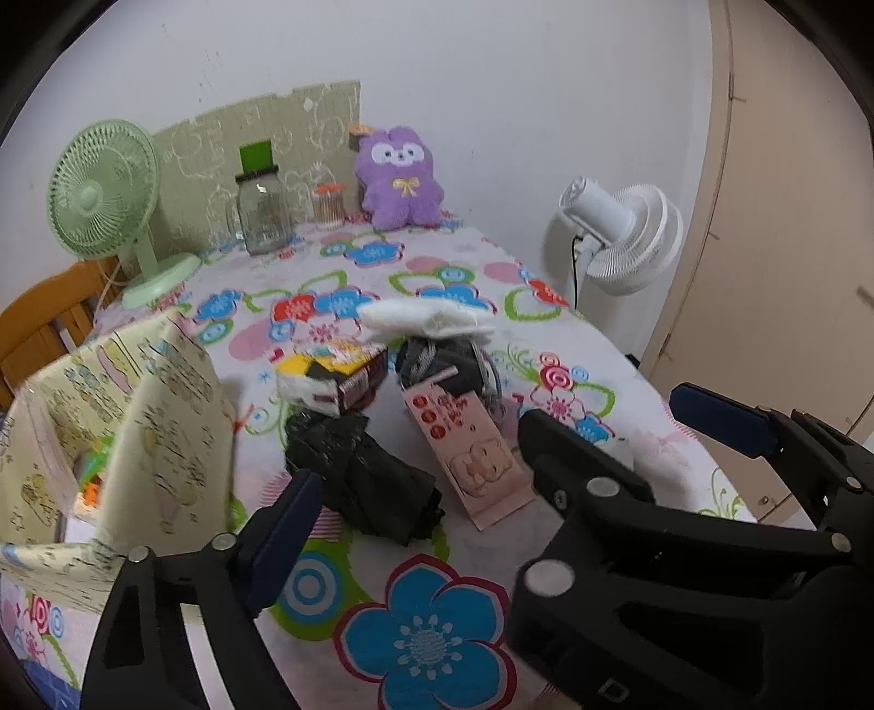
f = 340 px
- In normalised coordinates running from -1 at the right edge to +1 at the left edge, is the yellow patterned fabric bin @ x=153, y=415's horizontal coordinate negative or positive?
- Positive
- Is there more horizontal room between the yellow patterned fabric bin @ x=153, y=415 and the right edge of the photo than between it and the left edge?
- Yes
